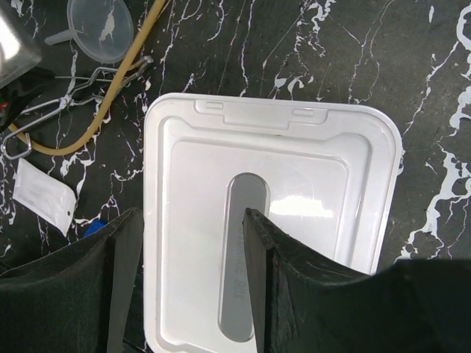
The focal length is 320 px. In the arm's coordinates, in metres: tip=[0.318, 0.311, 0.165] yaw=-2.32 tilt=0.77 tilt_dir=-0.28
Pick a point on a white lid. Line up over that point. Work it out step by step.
White lid: at (339, 181)
Where the gripper would land: (262, 168)
Error right in the image: about 0.061 m
Error up in the image: about -0.006 m
Image right, in the arm's axes = (cos(yaw), sin(yaw)) = (cos(-2.32), sin(-2.32)) = (-0.681, -0.732)
Image up, in the arm's axes = (-sin(yaw), cos(yaw)) = (0.732, -0.681)
Move = error right * image right + error up * image up = 0.061 * (-0.681, -0.732) + (-0.006) * (0.732, -0.681) = (-0.046, -0.041) m
Target = tip + move = (0.318, 0.311) + (-0.046, -0.041) = (0.272, 0.270) m
Length of the move = sqrt((-0.046)^2 + (-0.041)^2) = 0.062 m
Lined up before moving (within 0.02 m)? 0.062 >= 0.02, so no
